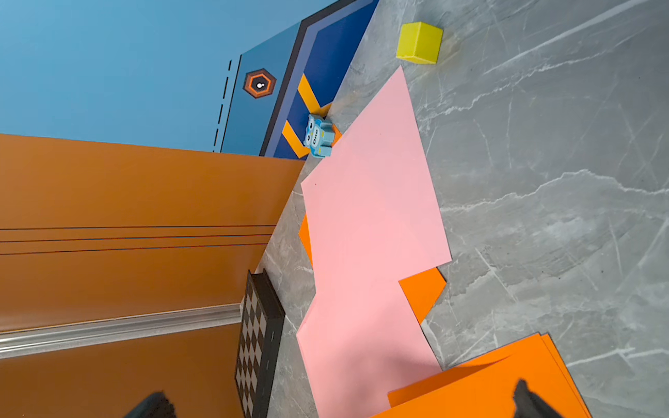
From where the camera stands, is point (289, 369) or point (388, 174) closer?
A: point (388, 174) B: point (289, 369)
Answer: A: point (388, 174)
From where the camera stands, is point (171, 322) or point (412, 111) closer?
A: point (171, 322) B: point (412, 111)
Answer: B: point (412, 111)
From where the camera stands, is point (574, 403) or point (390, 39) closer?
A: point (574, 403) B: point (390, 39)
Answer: A: point (574, 403)
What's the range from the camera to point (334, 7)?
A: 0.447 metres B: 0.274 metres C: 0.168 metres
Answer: A: 0.447 metres
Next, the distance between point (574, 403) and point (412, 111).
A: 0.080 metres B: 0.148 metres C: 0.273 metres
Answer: C: 0.273 metres
